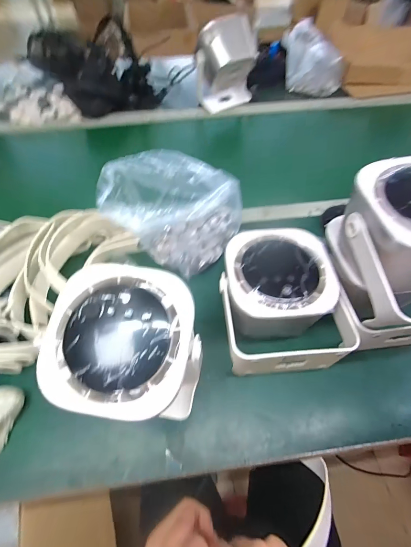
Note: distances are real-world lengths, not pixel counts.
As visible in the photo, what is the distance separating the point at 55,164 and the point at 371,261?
823 millimetres

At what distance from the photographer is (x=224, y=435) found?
35.3 centimetres

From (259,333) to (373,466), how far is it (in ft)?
2.766

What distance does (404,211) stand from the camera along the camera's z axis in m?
0.288

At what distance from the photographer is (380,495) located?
0.878 meters

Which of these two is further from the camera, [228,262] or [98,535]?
[98,535]

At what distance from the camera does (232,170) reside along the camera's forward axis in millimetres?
1023

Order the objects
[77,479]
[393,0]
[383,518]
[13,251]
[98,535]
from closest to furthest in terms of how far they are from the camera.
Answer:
[77,479]
[13,251]
[98,535]
[383,518]
[393,0]

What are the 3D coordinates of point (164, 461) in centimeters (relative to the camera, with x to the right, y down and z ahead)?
(-5.0, 23.1, 33.7)

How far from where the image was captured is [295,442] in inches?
13.56

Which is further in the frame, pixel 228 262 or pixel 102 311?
pixel 228 262

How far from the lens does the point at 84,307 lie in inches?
10.74

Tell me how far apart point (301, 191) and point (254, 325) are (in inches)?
31.78

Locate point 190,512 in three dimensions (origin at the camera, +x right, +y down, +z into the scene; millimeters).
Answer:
(-15, 244, 281)

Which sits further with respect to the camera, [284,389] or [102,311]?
[284,389]

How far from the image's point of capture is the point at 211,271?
47.0 cm

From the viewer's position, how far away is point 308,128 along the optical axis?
0.914 meters

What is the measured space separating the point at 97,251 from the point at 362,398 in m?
0.464

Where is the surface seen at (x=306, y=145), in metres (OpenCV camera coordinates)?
(0.351, -0.444, 0.958)

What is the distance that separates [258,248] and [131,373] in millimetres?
234

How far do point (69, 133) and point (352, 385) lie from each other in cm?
87.7

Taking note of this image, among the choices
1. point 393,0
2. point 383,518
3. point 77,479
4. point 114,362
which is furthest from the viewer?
point 393,0

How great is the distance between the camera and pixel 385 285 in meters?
0.289
